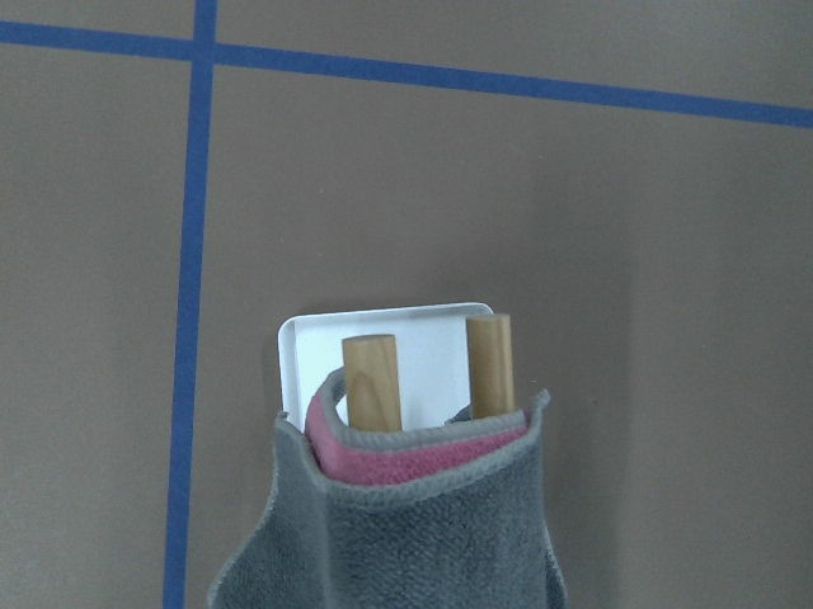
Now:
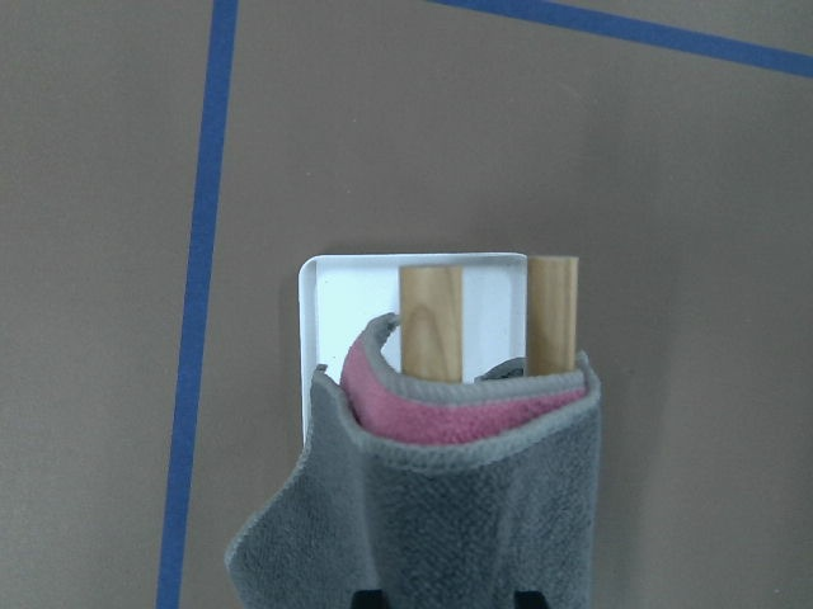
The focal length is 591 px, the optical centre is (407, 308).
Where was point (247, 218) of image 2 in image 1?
[228, 284]
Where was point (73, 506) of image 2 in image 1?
[80, 559]
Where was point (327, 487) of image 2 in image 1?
[296, 531]
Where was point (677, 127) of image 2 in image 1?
[619, 175]
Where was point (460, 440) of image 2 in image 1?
[397, 481]
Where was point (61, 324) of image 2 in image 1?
[64, 391]
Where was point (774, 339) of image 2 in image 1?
[729, 364]
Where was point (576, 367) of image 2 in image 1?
[516, 408]
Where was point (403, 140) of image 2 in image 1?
[366, 204]
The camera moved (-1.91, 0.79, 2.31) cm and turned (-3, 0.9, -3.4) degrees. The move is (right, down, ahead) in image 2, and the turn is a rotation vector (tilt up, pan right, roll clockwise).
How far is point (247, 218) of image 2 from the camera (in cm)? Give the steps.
In image 1: (228, 284)
Lens distortion: small
Without the rotation = (228, 284) rotated by (3, -0.9, 3.4) degrees = (220, 242)
Disparity in x = 220 - 247 = -27 px
Pixels from centre = 220 - 407 = -187 px
Depth = (focal length × move right - pixels from centre × move ahead) / disparity = (591 × (-1.91) - (-187) × 2.31) / (-27) = (-1128.81 - (-431.97)) / (-27) = -696.84 / (-27) = 25.8 cm
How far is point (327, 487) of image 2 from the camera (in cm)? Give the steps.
In image 1: (296, 531)
Lens distortion: small
Without the rotation = (296, 531) rotated by (3, -0.9, 3.4) degrees = (276, 490)
Disparity in x = 276 - 327 = -51 px
Pixels from centre = 276 - 407 = -131 px
Depth = (focal length × move right - pixels from centre × move ahead) / disparity = (591 × (-1.91) - (-131) × 2.31) / (-51) = (-1128.81 - (-302.61)) / (-51) = -826.2 / (-51) = 16.2 cm
